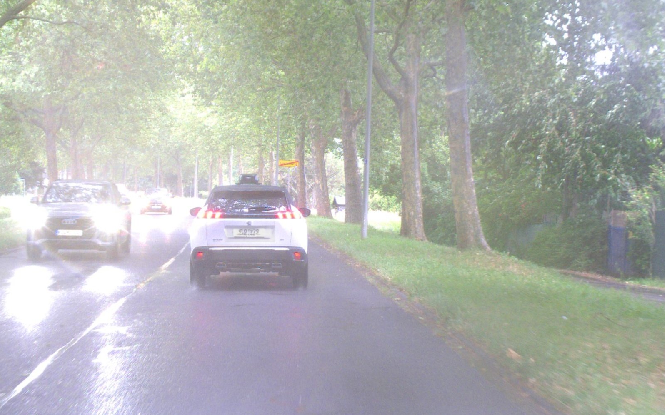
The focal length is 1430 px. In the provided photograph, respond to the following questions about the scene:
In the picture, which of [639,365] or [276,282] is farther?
[276,282]

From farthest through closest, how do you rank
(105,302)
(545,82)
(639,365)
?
(545,82) > (105,302) > (639,365)

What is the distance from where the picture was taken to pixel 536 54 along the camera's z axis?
122ft

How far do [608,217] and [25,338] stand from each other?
3171cm

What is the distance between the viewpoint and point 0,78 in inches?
2681

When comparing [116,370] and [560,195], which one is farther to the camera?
[560,195]

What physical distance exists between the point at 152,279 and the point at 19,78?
4767 cm

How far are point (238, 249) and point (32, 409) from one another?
35.3ft

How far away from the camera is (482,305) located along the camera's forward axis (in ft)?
52.2

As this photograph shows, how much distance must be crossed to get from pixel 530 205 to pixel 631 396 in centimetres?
4588

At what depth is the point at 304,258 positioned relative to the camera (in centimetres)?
2023

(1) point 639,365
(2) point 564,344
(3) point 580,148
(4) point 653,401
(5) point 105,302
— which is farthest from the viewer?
(3) point 580,148

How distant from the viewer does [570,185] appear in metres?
42.4

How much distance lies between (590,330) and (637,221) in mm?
29022

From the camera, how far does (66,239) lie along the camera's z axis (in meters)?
29.4

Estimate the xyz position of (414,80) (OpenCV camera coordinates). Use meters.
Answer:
(2.41, -3.73, 42.09)

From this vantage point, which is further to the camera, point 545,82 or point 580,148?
point 580,148

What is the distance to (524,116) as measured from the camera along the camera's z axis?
1665 inches

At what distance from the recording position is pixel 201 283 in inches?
800

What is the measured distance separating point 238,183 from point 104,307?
433 centimetres

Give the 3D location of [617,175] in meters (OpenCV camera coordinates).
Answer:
(9.02, -1.00, 45.36)

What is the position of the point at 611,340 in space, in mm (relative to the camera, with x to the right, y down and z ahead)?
(2504, 1185, 12843)

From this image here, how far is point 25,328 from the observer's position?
575 inches
